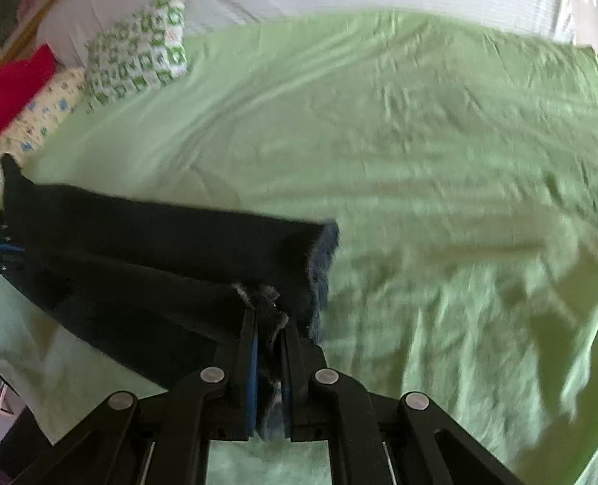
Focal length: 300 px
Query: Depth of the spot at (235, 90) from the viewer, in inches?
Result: 17.2
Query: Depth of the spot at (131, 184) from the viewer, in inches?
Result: 13.9
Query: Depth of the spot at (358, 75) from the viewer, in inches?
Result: 13.2
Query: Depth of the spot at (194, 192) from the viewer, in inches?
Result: 11.4
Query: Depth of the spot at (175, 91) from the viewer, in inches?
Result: 19.5
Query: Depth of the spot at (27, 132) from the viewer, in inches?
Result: 19.7
